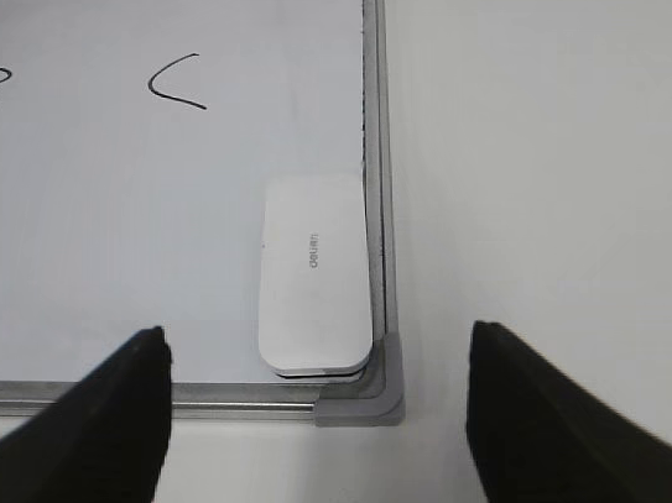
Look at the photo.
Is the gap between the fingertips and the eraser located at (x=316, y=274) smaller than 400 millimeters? Yes.
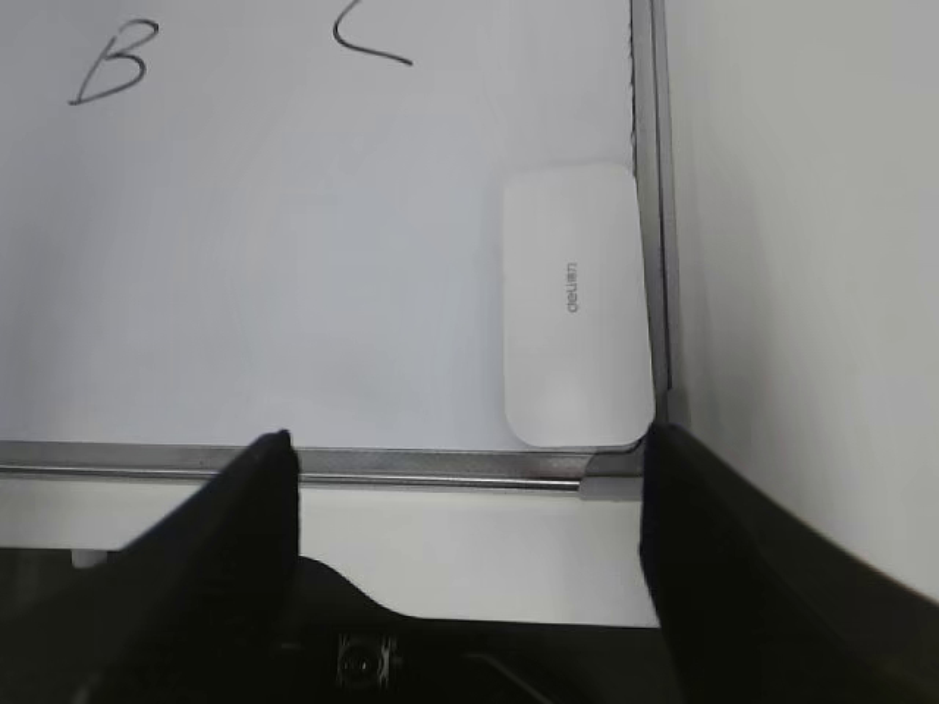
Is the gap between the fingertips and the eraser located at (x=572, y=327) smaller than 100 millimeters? No.
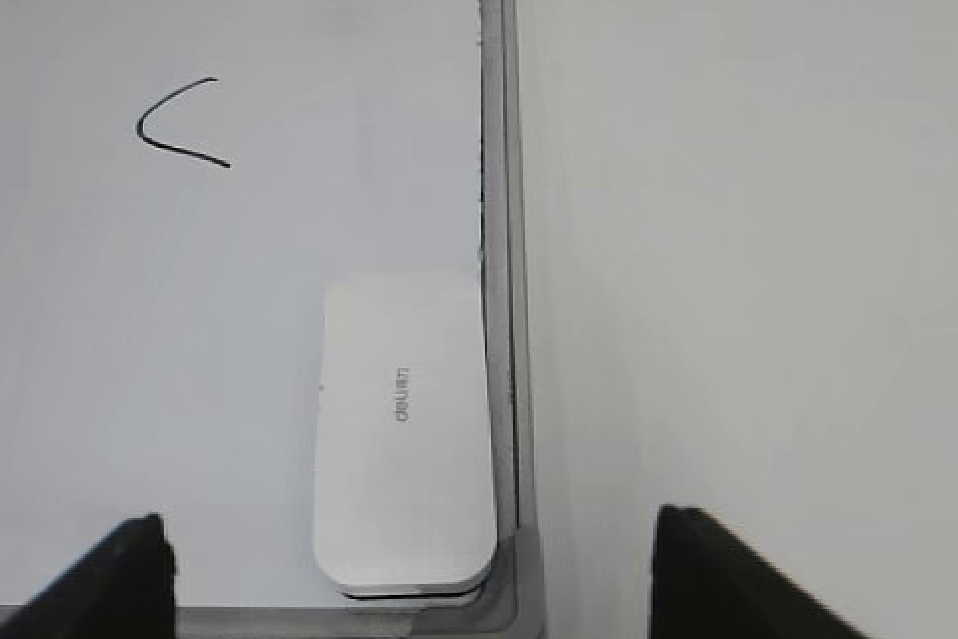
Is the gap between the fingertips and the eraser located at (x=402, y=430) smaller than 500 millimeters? Yes.
